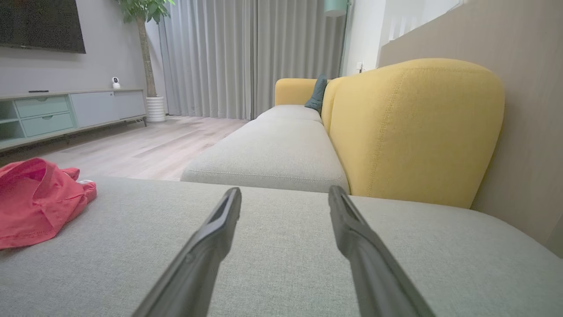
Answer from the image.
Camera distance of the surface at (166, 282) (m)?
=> 0.061 m
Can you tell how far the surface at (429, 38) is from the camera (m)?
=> 0.913 m
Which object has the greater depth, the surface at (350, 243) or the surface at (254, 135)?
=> the surface at (254, 135)
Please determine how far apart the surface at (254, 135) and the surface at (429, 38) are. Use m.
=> 0.880 m
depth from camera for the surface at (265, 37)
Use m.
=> 3.406 m
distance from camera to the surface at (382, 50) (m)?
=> 1.567 m
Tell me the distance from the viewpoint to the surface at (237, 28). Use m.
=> 3.382 m
